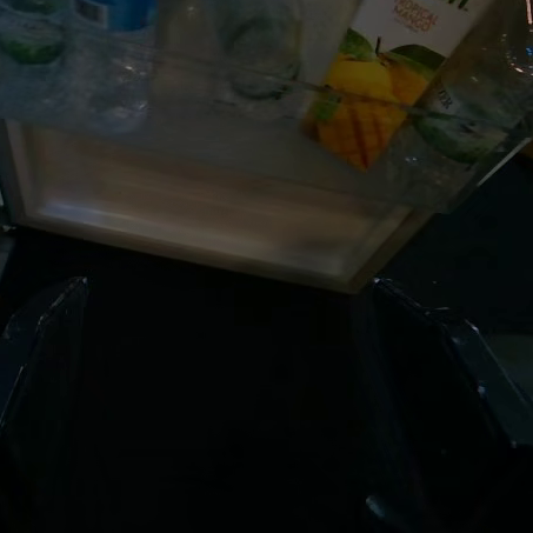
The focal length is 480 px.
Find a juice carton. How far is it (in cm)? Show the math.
Pixel: (417, 12)
Edge pixels: (357, 14), (435, 71)
Apparent size = sqrt((435 - 357)**2 + (71 - 14)**2) = 97 px
Physical size ~ 6.9 cm
Depth = focal length * physical size / apparent size = 480 * 6.9 / 97 = 34.1 cm
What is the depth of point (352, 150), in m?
0.40
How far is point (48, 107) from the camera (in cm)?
37.6
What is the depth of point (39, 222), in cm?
63.0
